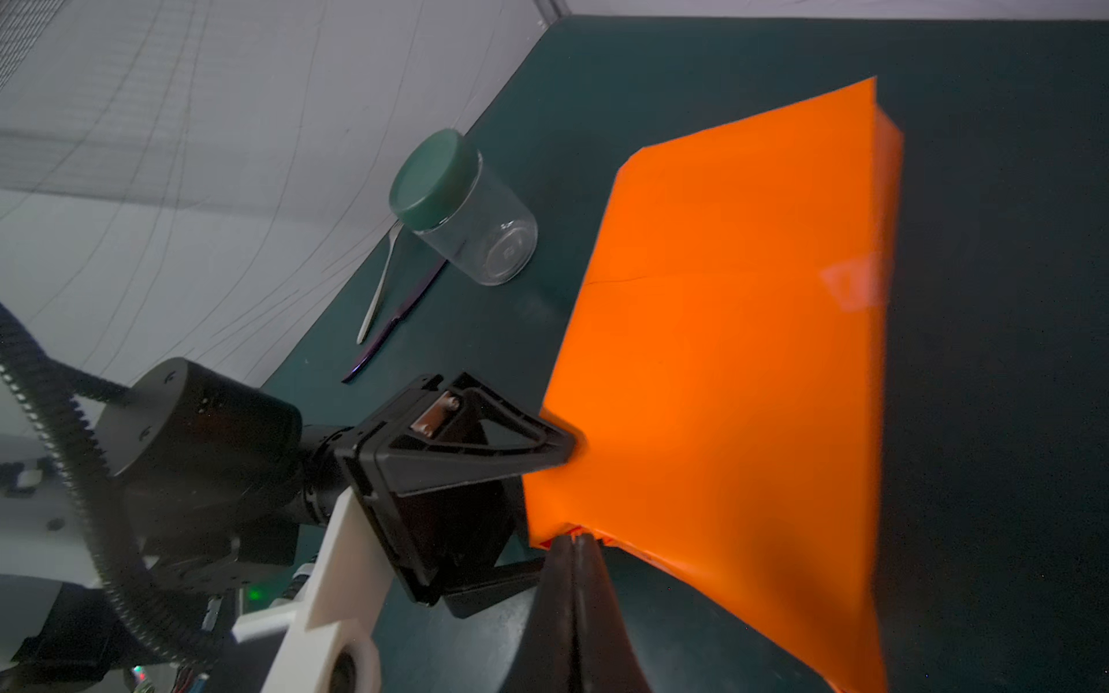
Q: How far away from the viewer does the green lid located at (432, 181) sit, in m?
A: That's 0.298 metres.
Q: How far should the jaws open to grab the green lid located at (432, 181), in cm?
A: roughly 7.9 centimetres
